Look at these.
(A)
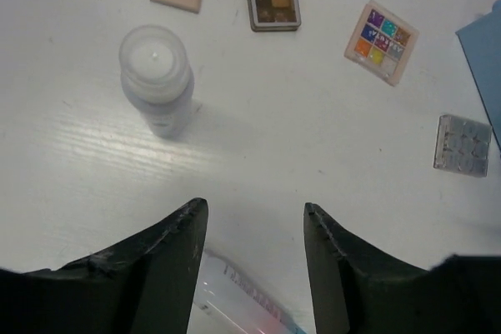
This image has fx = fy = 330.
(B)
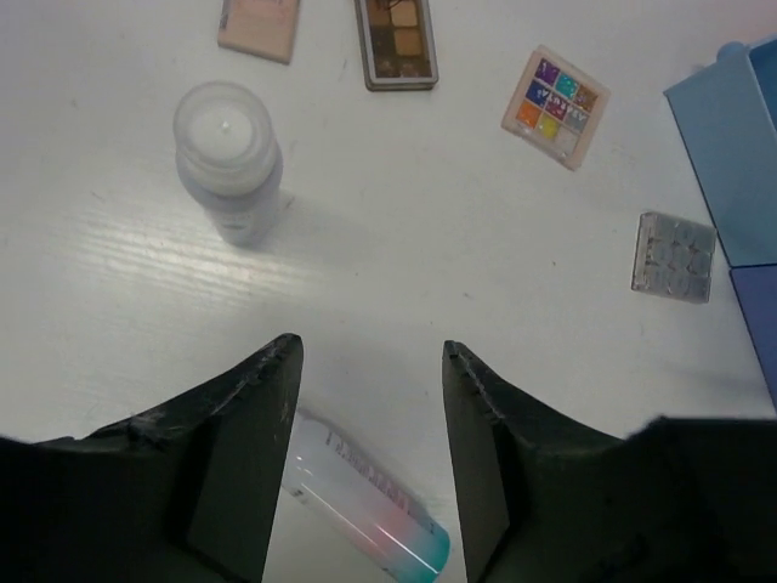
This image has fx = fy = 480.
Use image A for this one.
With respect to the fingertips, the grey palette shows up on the right side of the frame.
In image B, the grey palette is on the right.
